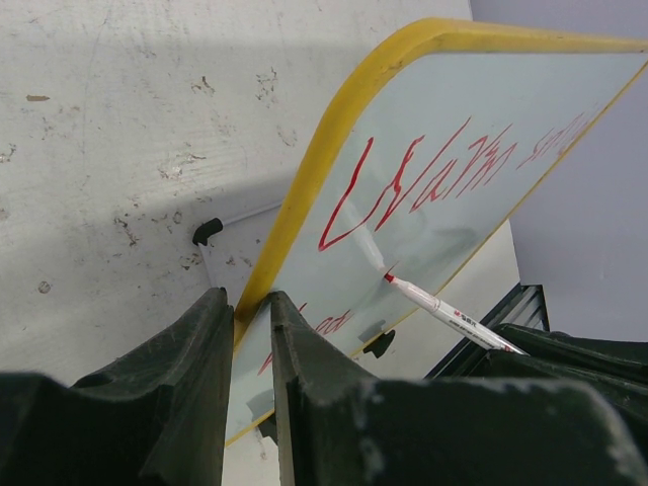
(1) Is the marker located at (461, 323) closer to the image's left edge than to its right edge?
Solution: No.
(2) If this photo were printed on thin paper and viewed from the back against a light, which side would the whiteboard located at (453, 122) be on, right or left?
Solution: Left.
(3) With pixel x growing to the right, is the gripper's x-coordinate larger or smaller than the marker located at (461, 323)'s in the camera image?
Solution: Smaller.
